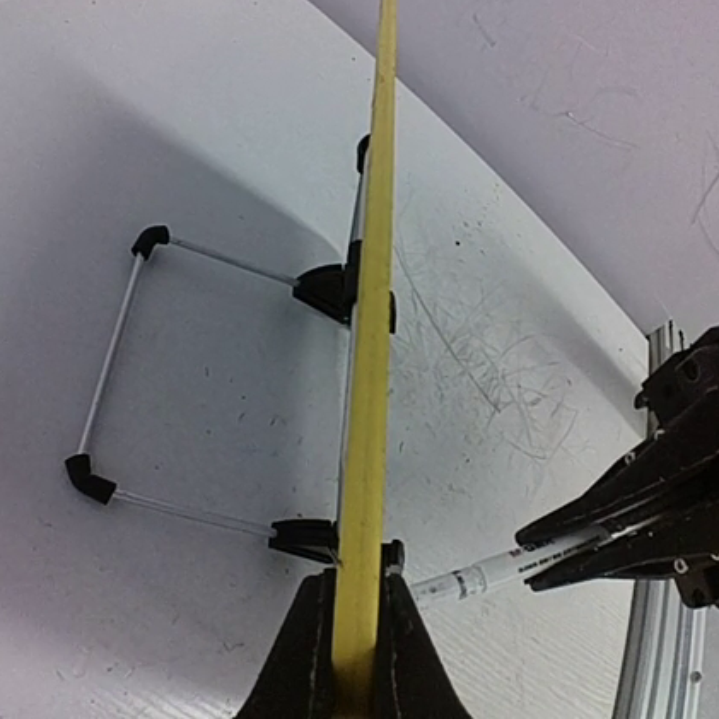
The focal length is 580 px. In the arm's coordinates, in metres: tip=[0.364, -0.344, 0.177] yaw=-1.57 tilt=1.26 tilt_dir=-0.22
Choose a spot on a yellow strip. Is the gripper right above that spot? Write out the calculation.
Yellow strip: at (366, 444)
Where the gripper would land: (128, 656)
Error right in the picture: about -0.013 m (measured parallel to the ground, though from here the point appears right of the landing spot)
Error up in the picture: about 0.017 m
Picture right, in the arm's axes = (cos(yaw), sin(yaw)) = (cos(-1.57), sin(-1.57)) = (0.001, -1.000)
Picture up, in the arm's axes = (-sin(yaw), cos(yaw)) = (1.000, 0.001)
Move = error right * picture right + error up * picture up = -0.013 * (0.001, -1.000) + 0.017 * (1.000, 0.001) = (0.017, 0.013) m
New position = tip + move = (0.364, -0.344) + (0.017, 0.013) = (0.381, -0.331) m
Distance to move = sqrt(0.017^2 + 0.013^2) = 0.021 m
Lined up (within 0.02 m)? 0.021 >= 0.02, so no
